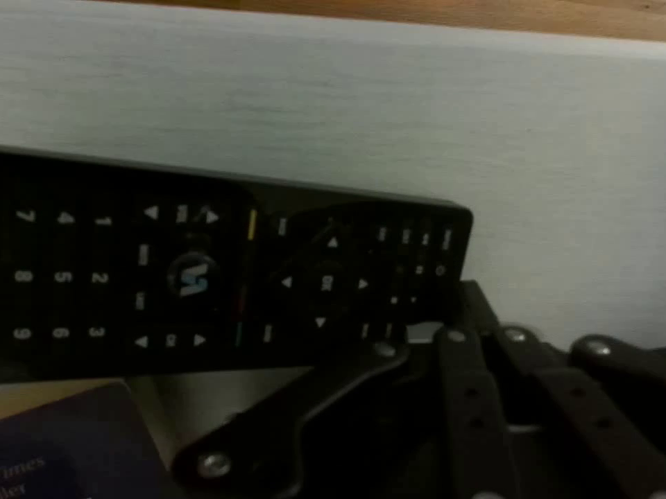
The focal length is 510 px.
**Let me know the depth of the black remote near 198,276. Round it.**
approx. 15 cm

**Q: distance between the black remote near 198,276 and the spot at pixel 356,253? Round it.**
approx. 5 cm

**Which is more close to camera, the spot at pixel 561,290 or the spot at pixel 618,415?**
the spot at pixel 618,415

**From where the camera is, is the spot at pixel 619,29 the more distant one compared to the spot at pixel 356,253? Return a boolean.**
true

